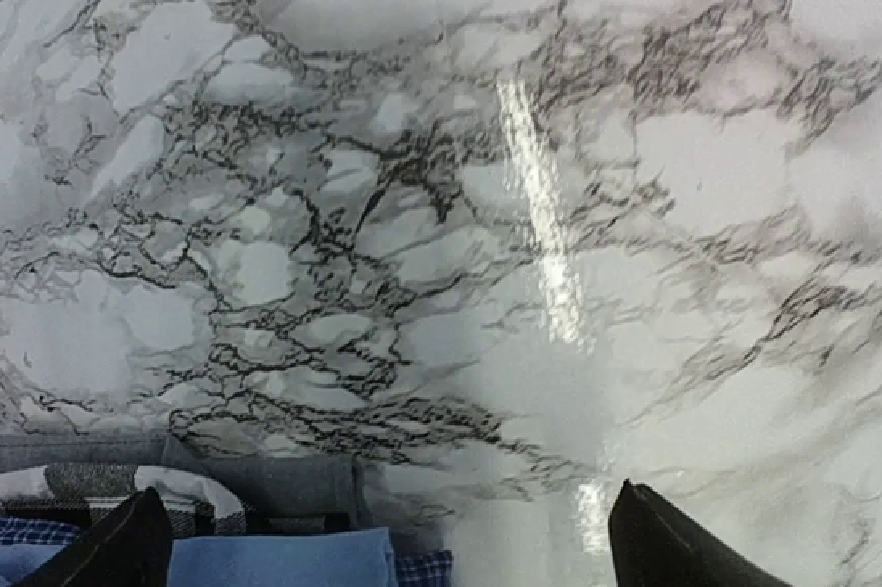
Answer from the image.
Question: To get my fingers lined up with the cloth seen at (76, 492), which way and how far do I move sideways?
[A] right 10 cm
[B] left 10 cm
Answer: B

Question: What's the remaining forward stroke to the cloth seen at (76, 492)?
[A] 2 cm
[B] 8 cm
[C] 4 cm
[D] 5 cm
Answer: C

